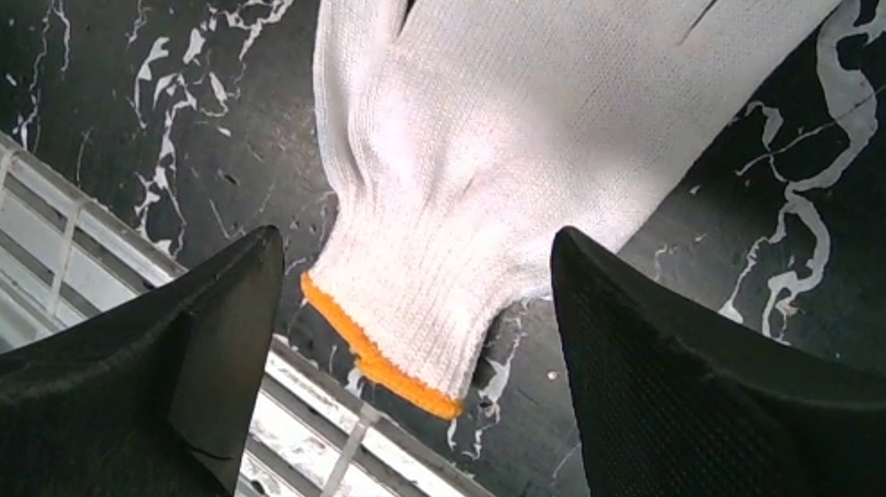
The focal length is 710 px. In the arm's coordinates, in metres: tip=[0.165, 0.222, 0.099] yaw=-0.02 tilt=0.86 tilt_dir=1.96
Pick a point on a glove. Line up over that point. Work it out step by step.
Glove: pixel (584, 40)
Spot straight below the gripper: (530, 189)
Offset right in the picture ≈ 0.016 m
Offset up in the picture ≈ 0.047 m
Picture right, in the arm's axes = (cos(yaw), sin(yaw)) = (cos(-0.02), sin(-0.02)) = (1.000, -0.020)
Picture up, in the arm's axes = (-sin(yaw), cos(yaw)) = (0.020, 1.000)
Move = offset right × picture right + offset up × picture up = 0.016 × (1.000, -0.020) + 0.047 × (0.020, 1.000) = (0.017, 0.047) m
New position = tip + move = (0.165, 0.222) + (0.017, 0.047) = (0.182, 0.269) m
Distance to move = √(0.017² + 0.047²) = 0.050 m
Lined up to begin with (within 0.02 m)? 0.050 ≥ 0.02, so no
